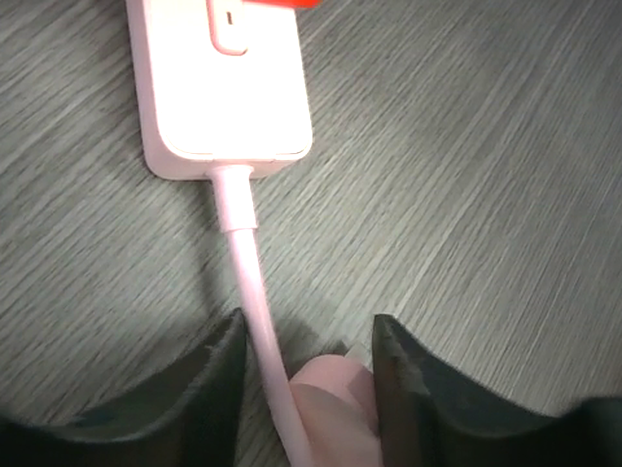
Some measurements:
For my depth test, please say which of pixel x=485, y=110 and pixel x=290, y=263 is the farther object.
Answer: pixel x=485, y=110
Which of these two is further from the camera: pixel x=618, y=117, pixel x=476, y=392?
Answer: pixel x=618, y=117
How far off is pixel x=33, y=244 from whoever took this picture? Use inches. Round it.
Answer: 5 inches
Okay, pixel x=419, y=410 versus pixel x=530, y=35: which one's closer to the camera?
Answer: pixel x=419, y=410
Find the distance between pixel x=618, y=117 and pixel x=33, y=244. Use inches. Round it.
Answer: 11 inches
